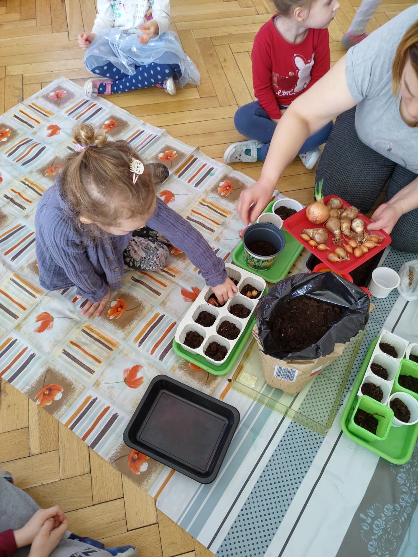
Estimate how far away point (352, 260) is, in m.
1.152
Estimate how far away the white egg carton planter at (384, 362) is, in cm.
107.1
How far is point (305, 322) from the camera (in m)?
0.946
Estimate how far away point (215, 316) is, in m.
1.131
